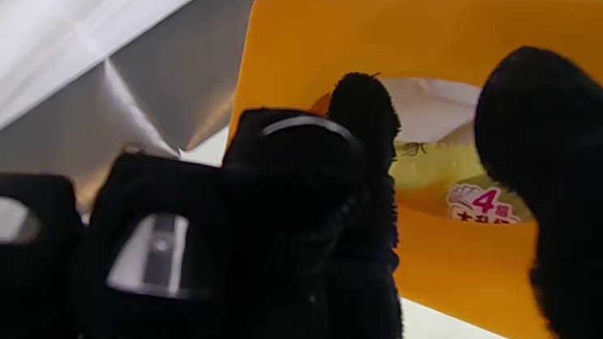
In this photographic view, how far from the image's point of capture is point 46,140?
57.2 centimetres

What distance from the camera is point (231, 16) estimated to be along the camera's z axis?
61.8cm

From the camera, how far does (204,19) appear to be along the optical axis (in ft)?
1.997

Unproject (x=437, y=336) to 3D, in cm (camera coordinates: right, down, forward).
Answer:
(20.0, 25.3, 75.0)

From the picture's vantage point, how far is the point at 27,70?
40.6 cm

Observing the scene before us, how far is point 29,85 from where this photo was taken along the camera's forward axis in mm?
461

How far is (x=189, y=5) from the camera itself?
0.602 m

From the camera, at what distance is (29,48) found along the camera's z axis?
1.152 ft

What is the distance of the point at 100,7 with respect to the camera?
0.374 m

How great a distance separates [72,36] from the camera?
40.1 centimetres

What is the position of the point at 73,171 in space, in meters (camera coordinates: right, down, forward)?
(-0.324, 0.005, 0.585)

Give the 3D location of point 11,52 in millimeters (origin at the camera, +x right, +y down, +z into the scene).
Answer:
(-245, -99, 331)
